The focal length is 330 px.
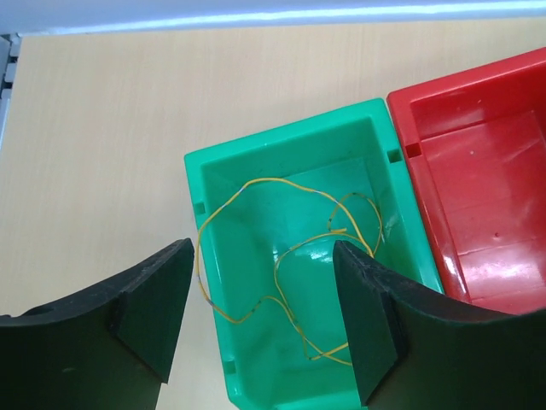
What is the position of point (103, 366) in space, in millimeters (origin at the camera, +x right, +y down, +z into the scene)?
(-38, 35, 73)

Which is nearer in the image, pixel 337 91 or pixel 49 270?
pixel 337 91

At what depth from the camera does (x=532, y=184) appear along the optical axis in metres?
0.224

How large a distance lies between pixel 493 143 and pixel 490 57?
6.8 centimetres

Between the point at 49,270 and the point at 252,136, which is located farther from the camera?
the point at 49,270

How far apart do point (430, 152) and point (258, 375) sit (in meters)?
0.189

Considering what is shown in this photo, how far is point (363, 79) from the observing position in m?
0.262

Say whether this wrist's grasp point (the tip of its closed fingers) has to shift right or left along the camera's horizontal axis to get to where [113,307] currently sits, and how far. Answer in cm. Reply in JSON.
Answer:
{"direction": "left", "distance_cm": 3.2}

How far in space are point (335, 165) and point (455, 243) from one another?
10.0 centimetres

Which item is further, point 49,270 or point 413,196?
point 49,270

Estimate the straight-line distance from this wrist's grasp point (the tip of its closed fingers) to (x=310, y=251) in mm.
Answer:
107

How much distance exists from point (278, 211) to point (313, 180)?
36mm

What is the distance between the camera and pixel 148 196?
28.8 centimetres

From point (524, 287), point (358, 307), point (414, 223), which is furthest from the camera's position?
point (524, 287)

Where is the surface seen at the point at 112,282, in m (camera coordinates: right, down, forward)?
(-0.047, 0.021, 0.096)

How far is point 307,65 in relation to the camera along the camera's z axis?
273 millimetres

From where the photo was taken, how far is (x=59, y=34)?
336mm

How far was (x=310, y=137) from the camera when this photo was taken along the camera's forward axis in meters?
0.188

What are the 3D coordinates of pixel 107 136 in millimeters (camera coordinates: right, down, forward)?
(-155, -68, 305)

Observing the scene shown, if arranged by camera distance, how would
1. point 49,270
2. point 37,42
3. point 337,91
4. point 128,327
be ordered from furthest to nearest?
point 37,42 > point 49,270 > point 337,91 > point 128,327

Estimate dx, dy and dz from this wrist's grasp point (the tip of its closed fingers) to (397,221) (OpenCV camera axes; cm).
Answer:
(6.9, -1.0, 2.4)

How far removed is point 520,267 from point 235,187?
19.9 cm

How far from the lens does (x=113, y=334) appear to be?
0.077 meters

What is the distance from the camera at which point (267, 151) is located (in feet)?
0.636

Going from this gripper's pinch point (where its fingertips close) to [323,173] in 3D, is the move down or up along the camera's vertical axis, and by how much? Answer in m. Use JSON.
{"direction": "up", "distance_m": 0.043}

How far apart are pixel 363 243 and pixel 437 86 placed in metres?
0.111

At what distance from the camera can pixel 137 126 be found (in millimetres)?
300
